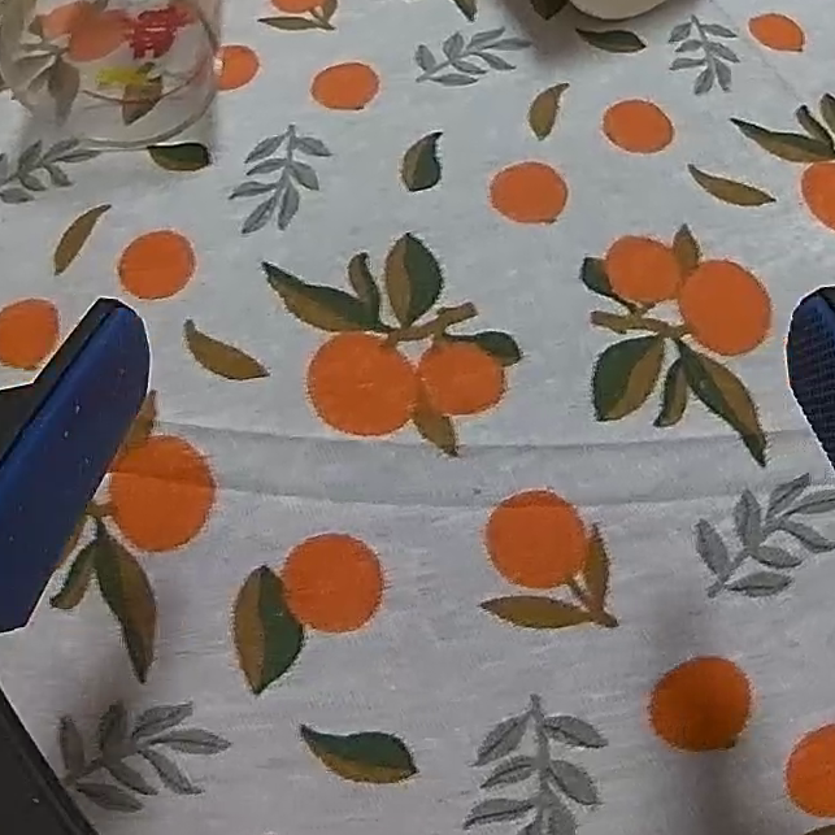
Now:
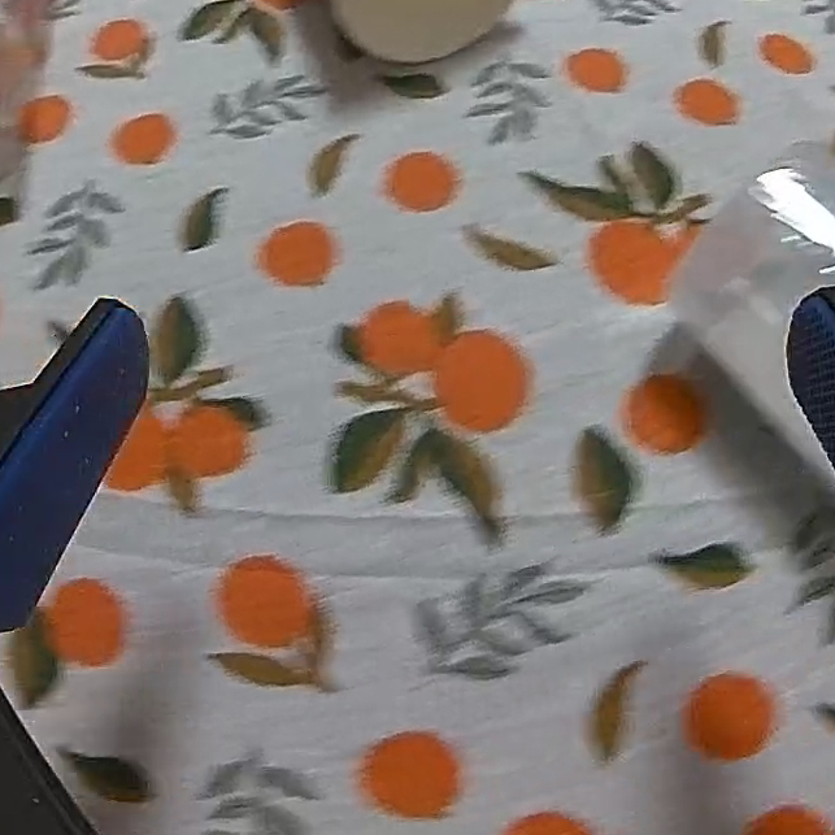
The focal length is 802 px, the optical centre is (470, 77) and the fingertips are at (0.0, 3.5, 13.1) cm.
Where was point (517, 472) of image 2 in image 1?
[770, 390]
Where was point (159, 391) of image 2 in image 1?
[395, 331]
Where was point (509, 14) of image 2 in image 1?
out of view
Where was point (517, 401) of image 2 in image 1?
[761, 325]
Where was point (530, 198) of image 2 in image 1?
[741, 142]
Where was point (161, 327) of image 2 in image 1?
[388, 269]
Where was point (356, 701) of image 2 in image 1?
[640, 634]
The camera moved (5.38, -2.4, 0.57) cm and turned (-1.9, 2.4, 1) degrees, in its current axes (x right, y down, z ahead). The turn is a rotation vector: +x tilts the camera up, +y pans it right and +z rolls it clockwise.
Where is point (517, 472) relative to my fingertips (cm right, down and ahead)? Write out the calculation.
Same point in image 1: (770, 390)
Lens distortion: too large to triangulate
Depth by eye ≈ 16.8 cm
Right of the camera ≈ 1.1 cm
Down from the camera ≈ 9.1 cm
From the fingertips = (right, down, depth) − fingertips = (1.1, 9.1, 16.8) − (0.0, 3.5, 13.1) = (1.1, 5.6, 3.7) cm
Would the fingertips close on that exact spot? no
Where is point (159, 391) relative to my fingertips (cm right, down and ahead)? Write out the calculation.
Same point in image 1: (395, 331)
Lens distortion: too large to triangulate
Depth by eye ≈ 17.7 cm
Right of the camera ≈ -7.7 cm
Down from the camera ≈ 7.8 cm
From the fingertips = (right, down, depth) − fingertips = (-7.7, 7.8, 17.7) − (0.0, 3.5, 13.1) = (-7.7, 4.3, 4.6) cm
Would the fingertips close on that exact spot? no
